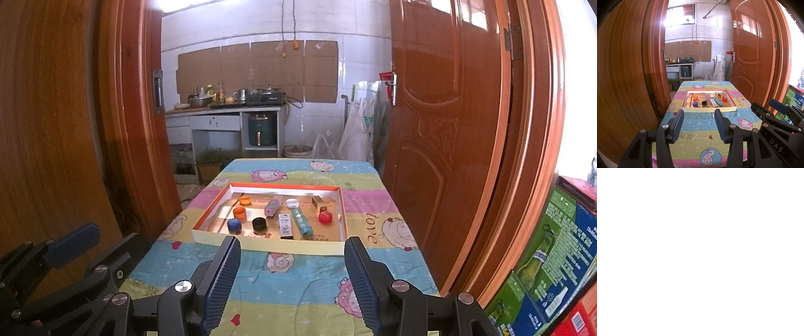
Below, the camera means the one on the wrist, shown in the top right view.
Prompt: Is the point at (668, 53) further away from the camera than the cap seen at (694, 104)? (yes/no)
Response: yes

Prompt: What is the true 3D distance from the point at (694, 75) to the cap seen at (694, 104)?
Response: 6.5 feet

Prompt: Work out how far the point at (743, 100) is from the camera's viewpoint.
Response: 1.7 feet

Prompt: With the point at (693, 158) as zero, what's the depth of the point at (726, 41)?
Response: 6.0 feet

Prompt: the point at (694, 75) vs the point at (728, 150), which is further away
Response: the point at (694, 75)

Prompt: Checking: how far is the point at (683, 44) from my camera right now?
Response: 6.7 feet

